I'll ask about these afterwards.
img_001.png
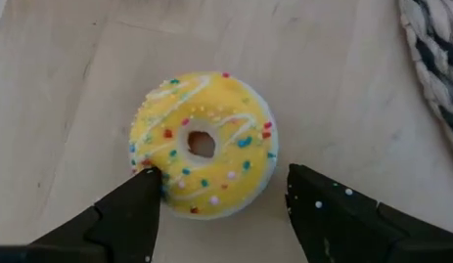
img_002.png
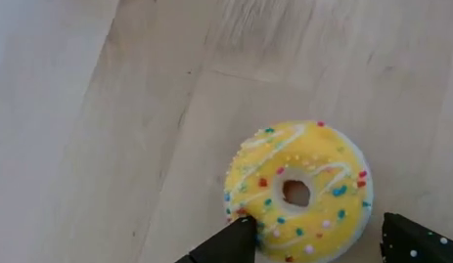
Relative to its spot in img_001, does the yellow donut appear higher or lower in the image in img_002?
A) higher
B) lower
B
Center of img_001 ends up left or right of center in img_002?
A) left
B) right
B
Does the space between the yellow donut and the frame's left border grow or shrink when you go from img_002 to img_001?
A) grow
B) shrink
B
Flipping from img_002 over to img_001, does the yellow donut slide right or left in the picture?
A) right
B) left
B
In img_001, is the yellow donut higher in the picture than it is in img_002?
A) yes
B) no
A
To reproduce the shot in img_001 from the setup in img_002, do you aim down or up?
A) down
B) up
A
